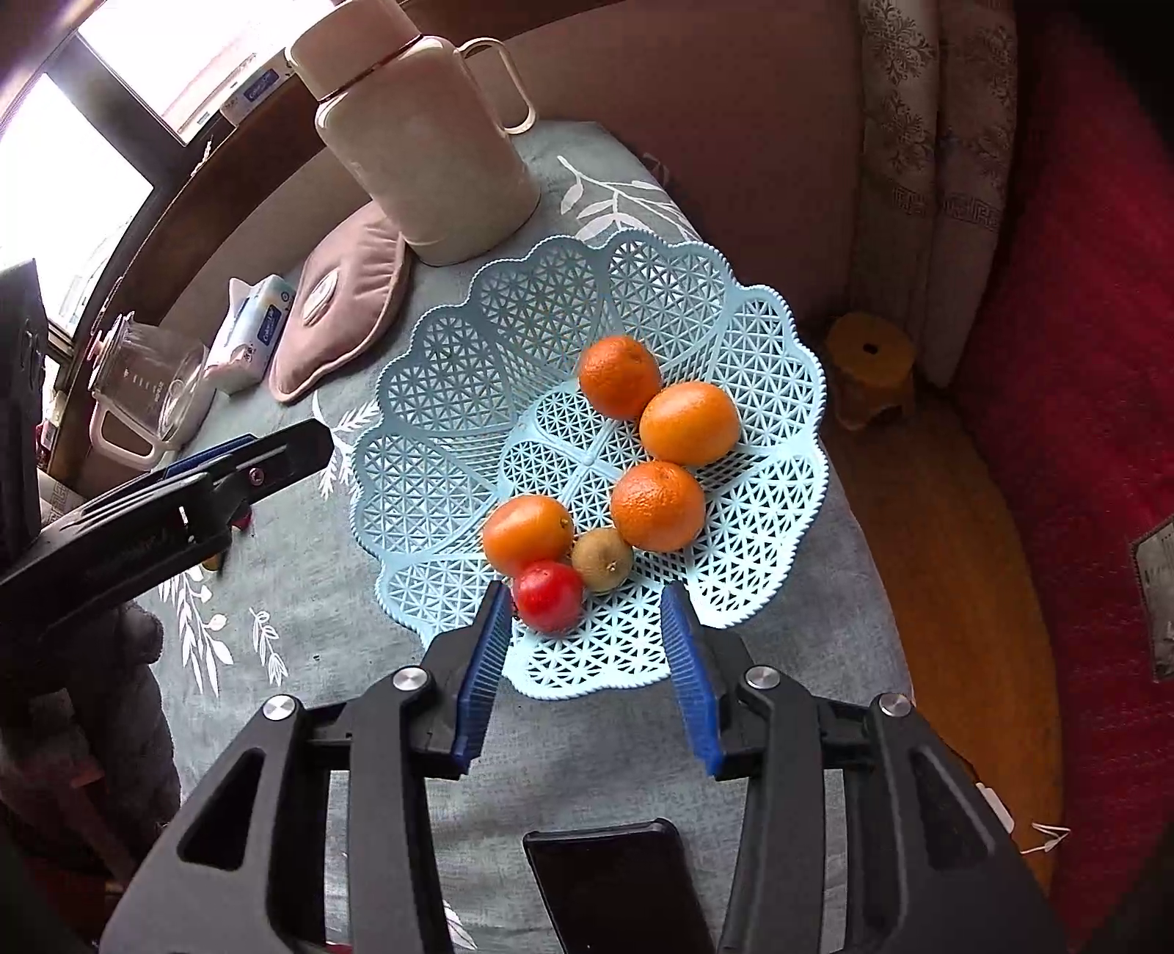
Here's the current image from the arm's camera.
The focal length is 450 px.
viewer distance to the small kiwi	18.4 cm
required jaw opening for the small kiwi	2.4 cm
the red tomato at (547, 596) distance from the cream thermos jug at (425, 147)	30.4 cm
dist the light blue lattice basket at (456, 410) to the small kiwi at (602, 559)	12.4 cm
